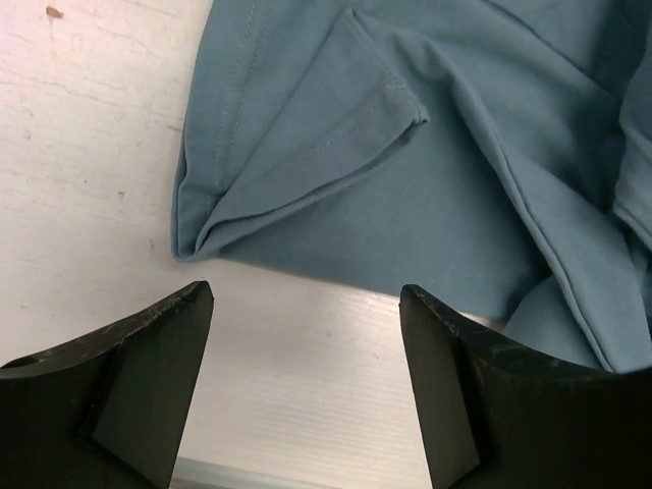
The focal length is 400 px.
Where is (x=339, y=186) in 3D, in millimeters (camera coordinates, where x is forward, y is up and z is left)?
(181, 28, -10)

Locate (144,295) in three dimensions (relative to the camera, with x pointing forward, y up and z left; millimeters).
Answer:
(200, -24, 87)

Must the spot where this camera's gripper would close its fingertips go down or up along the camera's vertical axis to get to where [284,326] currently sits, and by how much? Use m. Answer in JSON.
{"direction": "down", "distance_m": 0.023}

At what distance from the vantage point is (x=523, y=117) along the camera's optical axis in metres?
0.186

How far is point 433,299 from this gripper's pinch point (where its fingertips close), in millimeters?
49

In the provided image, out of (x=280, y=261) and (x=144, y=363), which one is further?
(x=280, y=261)

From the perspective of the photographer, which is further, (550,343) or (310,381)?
(310,381)

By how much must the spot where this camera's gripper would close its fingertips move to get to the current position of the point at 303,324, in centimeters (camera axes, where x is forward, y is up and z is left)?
(5.7, -2.2, 0.2)

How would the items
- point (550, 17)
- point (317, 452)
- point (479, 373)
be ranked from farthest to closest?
point (317, 452) → point (550, 17) → point (479, 373)

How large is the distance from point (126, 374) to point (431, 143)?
158mm

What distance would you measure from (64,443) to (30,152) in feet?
0.541

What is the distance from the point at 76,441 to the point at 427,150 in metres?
0.171

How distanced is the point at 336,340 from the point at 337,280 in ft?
0.109

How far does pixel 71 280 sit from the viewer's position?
7.75 inches

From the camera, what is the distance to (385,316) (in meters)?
0.207

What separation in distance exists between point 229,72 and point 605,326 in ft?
0.663

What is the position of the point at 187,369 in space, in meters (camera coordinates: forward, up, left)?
(0.126, -0.038, 0.041)

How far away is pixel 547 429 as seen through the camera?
2.19 inches

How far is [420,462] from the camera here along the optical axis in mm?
229

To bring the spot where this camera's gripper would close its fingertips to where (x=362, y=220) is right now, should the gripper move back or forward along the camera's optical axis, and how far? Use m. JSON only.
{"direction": "forward", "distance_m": 0.045}

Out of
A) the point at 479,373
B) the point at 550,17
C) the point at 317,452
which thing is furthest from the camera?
the point at 317,452

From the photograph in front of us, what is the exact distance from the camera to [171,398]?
0.370ft

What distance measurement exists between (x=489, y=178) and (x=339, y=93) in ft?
0.269

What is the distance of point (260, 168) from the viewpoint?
18.6 cm

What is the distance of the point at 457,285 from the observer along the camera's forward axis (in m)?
0.204

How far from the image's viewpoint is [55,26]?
0.170 metres

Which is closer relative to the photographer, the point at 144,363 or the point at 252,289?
the point at 144,363
